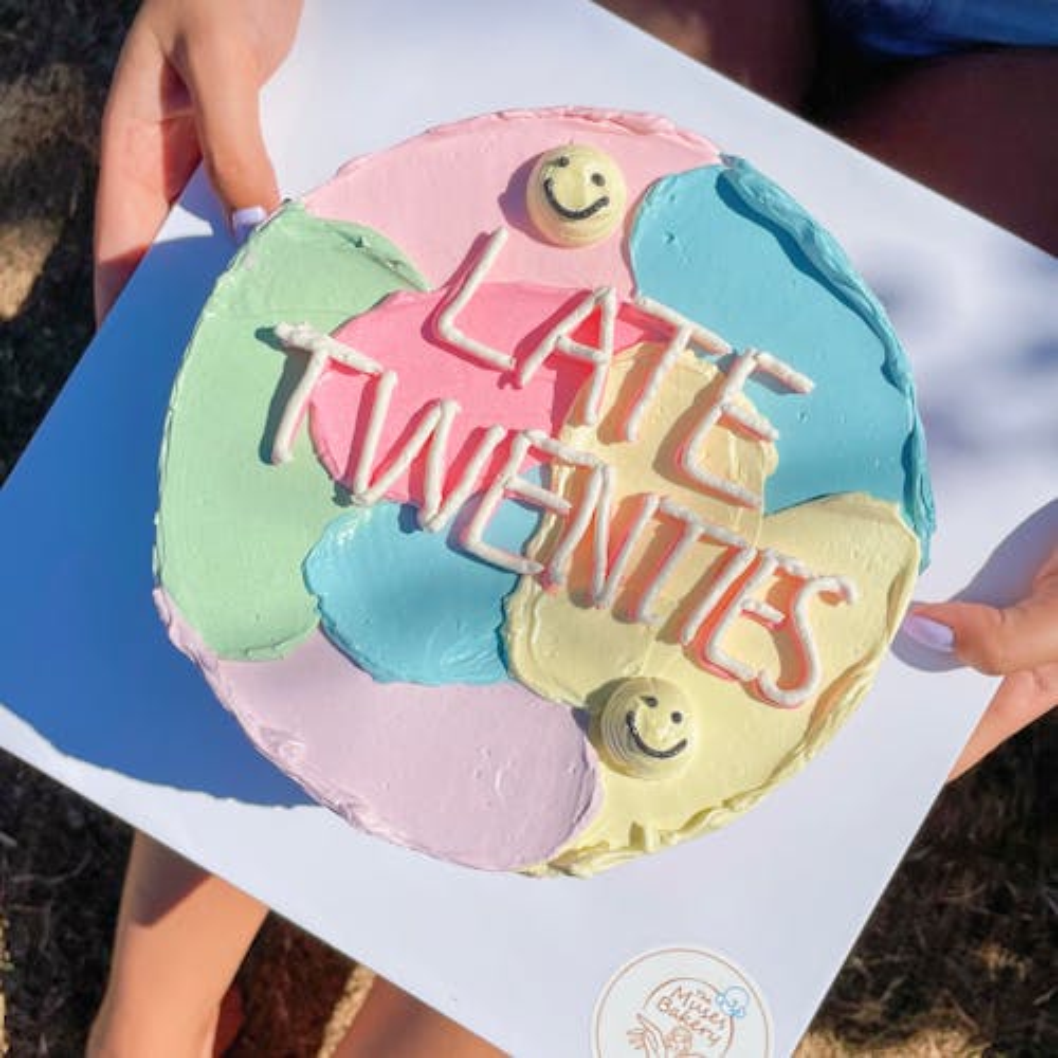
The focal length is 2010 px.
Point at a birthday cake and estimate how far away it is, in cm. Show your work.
Pixel: (542, 491)
Endpoints: (187, 650), (885, 326)
Span in pixels = √((885 − 187)² + (650 − 326)²) = 770 px
Physical span ≈ 21.0 cm
Depth = focal length × physical span / span in pixels = 2010 × 21.0 / 770 = 54.8 cm
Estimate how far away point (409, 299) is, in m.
0.549
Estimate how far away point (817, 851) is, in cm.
59.6
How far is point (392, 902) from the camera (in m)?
0.609
